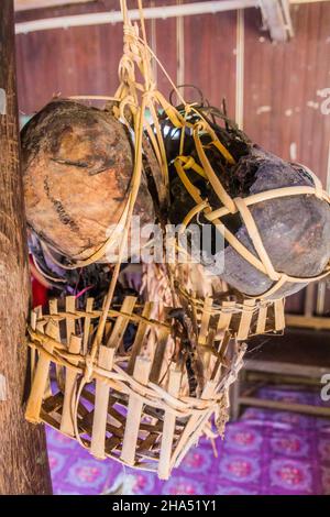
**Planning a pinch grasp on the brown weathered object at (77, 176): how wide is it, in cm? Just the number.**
14.6

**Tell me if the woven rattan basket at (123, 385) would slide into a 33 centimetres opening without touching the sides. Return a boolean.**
true

